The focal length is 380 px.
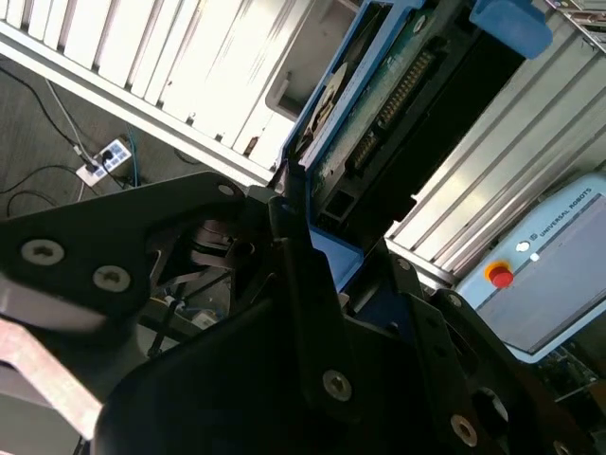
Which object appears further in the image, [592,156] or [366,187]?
[592,156]

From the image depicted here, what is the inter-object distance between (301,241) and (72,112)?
1504mm

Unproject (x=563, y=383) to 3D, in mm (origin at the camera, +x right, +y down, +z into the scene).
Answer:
(1336, 802, 1889)

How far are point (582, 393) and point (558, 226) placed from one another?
6.520 feet

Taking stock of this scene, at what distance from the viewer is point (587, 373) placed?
1807 mm

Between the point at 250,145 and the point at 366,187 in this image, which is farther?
the point at 250,145

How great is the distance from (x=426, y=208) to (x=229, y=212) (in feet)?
1.516

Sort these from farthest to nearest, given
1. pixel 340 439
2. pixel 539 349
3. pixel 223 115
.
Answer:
pixel 539 349
pixel 223 115
pixel 340 439

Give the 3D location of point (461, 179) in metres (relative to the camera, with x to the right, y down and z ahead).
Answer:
(0.215, -0.062, 0.501)

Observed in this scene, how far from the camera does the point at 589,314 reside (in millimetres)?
578

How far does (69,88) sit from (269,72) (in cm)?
24.3

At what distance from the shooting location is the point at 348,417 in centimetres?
6.1

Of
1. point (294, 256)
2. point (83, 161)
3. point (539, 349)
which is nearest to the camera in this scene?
point (294, 256)

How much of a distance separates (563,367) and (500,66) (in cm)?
224.9

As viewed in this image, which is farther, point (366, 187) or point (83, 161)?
point (83, 161)

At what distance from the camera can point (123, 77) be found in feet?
1.444

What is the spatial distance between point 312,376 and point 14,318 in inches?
2.03

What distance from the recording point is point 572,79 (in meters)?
0.432

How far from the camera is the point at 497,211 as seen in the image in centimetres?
52.6

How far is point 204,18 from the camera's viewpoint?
0.408m

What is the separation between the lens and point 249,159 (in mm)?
494

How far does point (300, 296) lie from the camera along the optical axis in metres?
0.081

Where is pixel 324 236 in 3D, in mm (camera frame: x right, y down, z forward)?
(8, 4, 125)
